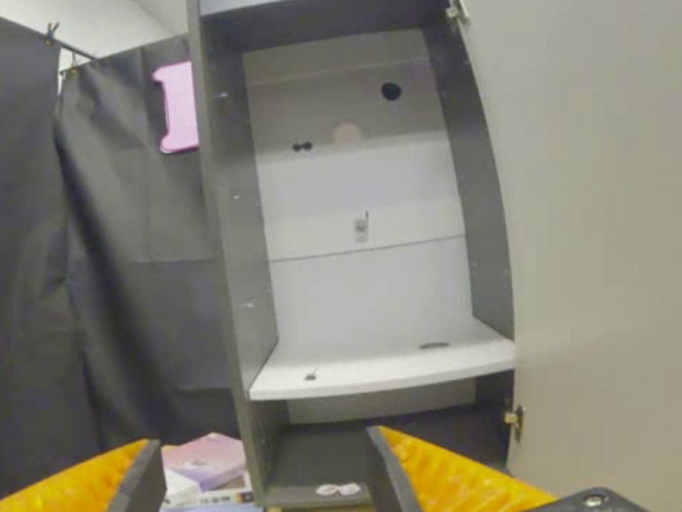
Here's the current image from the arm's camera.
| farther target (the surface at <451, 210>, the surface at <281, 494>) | surface at <451, 210> |
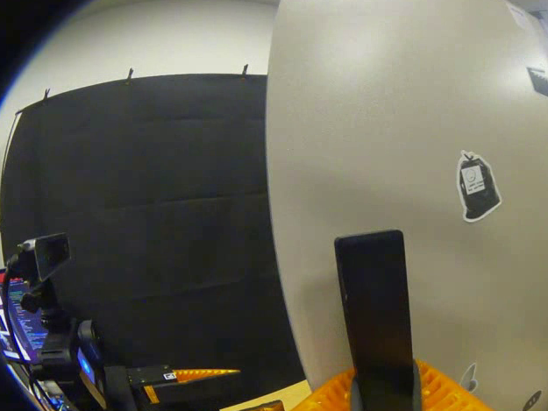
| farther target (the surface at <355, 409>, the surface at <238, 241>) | surface at <238, 241> |
